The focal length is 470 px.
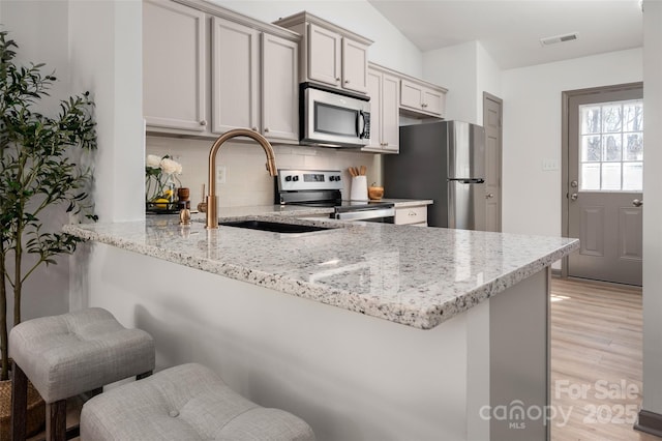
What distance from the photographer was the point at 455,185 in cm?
429

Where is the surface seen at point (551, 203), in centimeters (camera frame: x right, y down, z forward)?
(245, -19, 520)

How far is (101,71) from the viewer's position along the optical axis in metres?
2.03

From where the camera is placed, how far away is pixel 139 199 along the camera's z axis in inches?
80.0

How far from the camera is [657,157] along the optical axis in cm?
198

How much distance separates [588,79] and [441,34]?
164 cm

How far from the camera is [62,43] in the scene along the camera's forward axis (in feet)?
7.75

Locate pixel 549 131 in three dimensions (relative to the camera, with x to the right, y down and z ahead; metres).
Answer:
(2.42, -0.98, 5.18)

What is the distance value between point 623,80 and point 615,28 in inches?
25.1

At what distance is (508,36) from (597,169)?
168cm

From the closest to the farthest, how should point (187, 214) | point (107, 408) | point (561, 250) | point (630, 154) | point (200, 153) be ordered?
point (107, 408) → point (561, 250) → point (187, 214) → point (200, 153) → point (630, 154)

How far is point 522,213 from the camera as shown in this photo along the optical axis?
5.39 m

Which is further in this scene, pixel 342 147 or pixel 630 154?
pixel 630 154

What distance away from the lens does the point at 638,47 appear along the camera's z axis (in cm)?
462

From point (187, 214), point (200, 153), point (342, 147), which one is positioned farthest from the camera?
point (342, 147)

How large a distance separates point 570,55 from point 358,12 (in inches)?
92.5

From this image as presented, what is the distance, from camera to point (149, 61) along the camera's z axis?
2.55m

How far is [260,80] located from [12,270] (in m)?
1.81

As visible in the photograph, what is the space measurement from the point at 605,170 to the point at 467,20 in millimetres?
2141

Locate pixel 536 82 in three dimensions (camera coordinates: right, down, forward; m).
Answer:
(2.31, -1.55, 5.26)

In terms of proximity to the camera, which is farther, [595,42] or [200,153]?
[595,42]

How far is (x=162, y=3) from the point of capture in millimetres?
2590
